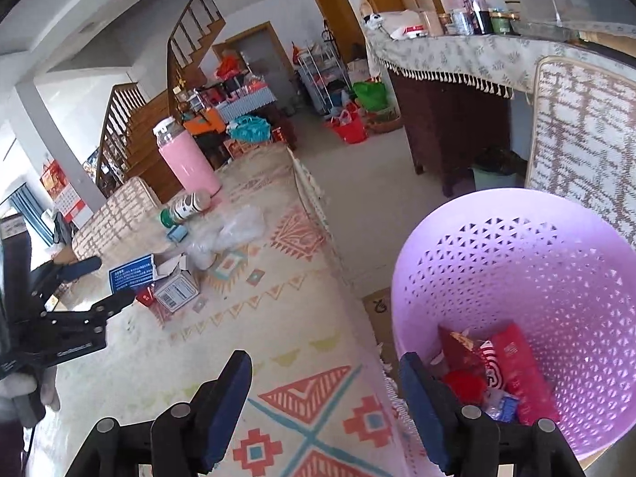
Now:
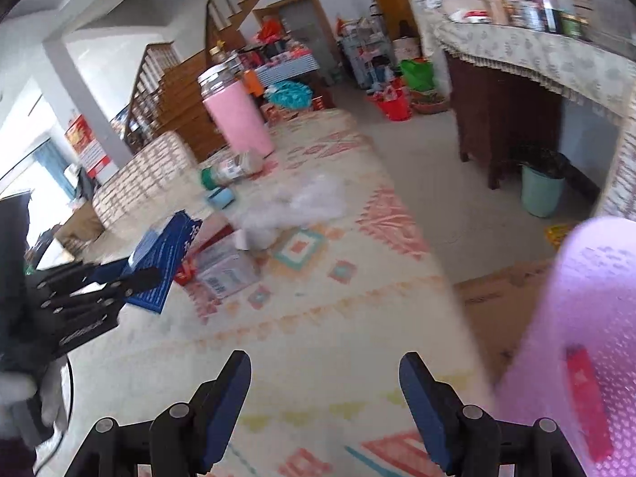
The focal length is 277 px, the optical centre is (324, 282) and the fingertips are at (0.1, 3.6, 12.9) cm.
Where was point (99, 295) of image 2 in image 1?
[86, 316]
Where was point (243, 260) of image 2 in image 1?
[186, 278]
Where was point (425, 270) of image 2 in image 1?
[312, 266]
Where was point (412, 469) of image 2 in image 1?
[294, 412]
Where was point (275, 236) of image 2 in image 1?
[212, 258]
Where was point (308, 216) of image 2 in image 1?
[236, 239]
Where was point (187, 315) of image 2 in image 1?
[151, 326]
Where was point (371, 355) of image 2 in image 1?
[268, 331]
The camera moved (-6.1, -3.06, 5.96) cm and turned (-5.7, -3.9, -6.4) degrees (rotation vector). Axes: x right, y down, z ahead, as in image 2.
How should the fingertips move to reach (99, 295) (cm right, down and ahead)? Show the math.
Match in image 1: (86, 316)
Lens distortion: too large to triangulate
Estimated depth ≈ 15.0 cm
Right of the camera ≈ -16.2 cm
Down from the camera ≈ 0.9 cm
From the fingertips = (right, down, depth) − fingertips = (-16.2, 0.9, 15.0) − (0.1, 3.6, 12.9) = (-16.3, -2.7, 2.1) cm
Would closing now pinch that exact spot? no
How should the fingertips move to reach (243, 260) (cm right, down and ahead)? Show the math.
Match in image 1: (186, 278)
Lens distortion: too large to triangulate
Estimated depth ≈ 22.1 cm
Right of the camera ≈ -6.7 cm
Down from the camera ≈ -1.8 cm
From the fingertips = (right, down, depth) − fingertips = (-6.7, -1.8, 22.1) − (0.1, 3.6, 12.9) = (-6.8, -5.4, 9.2) cm
Would closing now pinch that exact spot? no
